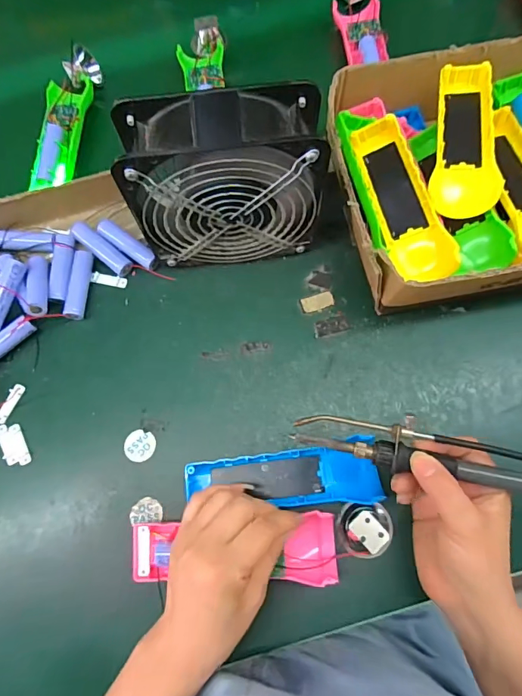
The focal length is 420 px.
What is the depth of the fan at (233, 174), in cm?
35.0
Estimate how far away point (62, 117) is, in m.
0.45
